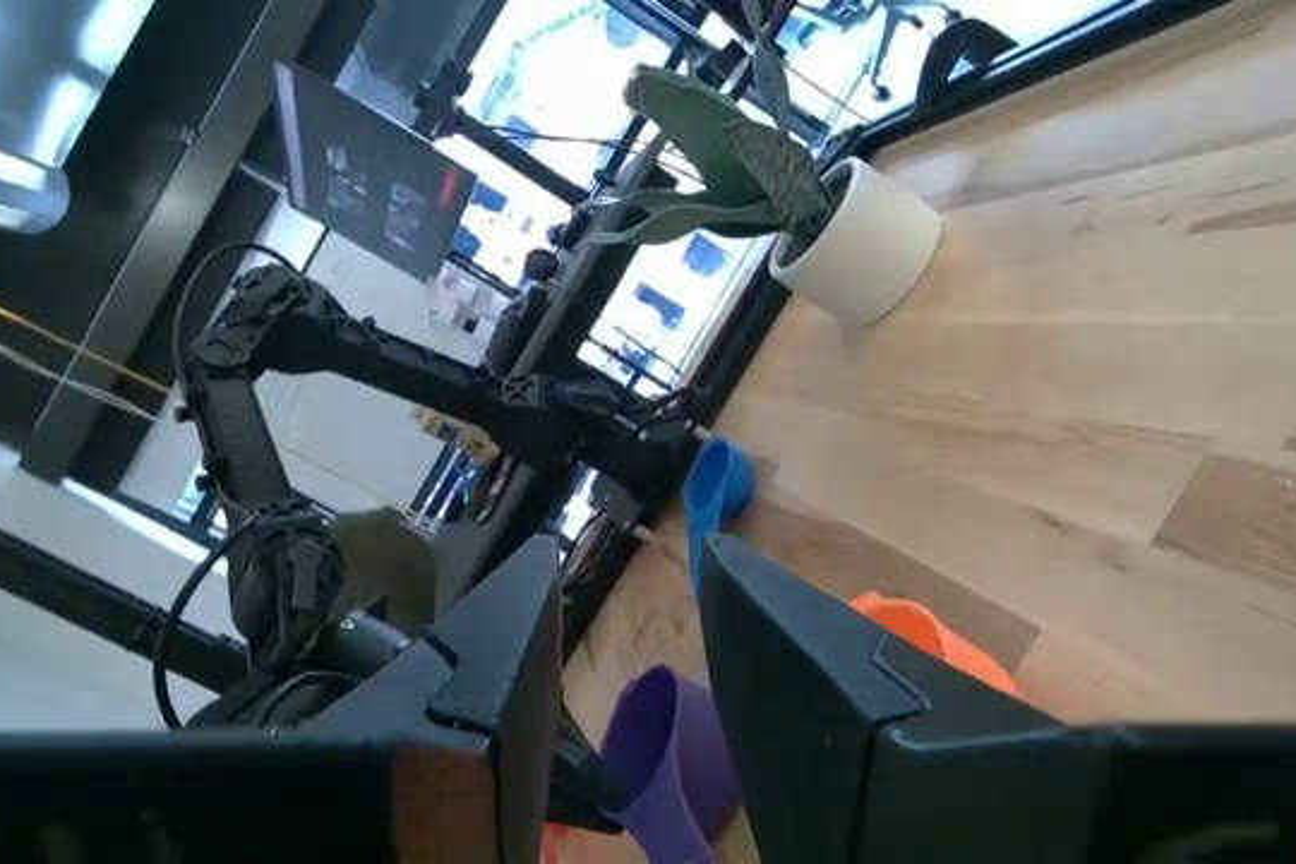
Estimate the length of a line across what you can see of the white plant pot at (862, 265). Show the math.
Actual span ≈ 9.0 cm
Opposite edges: (819, 303), (896, 187)
Span in the image = sqrt((896 - 819)^2 + (303 - 187)^2) = 139 px
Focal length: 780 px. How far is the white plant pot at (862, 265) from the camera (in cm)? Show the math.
Distance = focal length * actual span / span in the image = 780 * 9.0 / 139 = 50.5 cm
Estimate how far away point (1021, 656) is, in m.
0.30
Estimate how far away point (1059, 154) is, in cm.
45.0
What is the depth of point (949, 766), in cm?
5.1
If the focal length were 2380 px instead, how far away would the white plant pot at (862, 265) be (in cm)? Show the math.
Distance = focal length * actual span / span in the image = 2380 * 9.0 / 139 = 154.1 cm
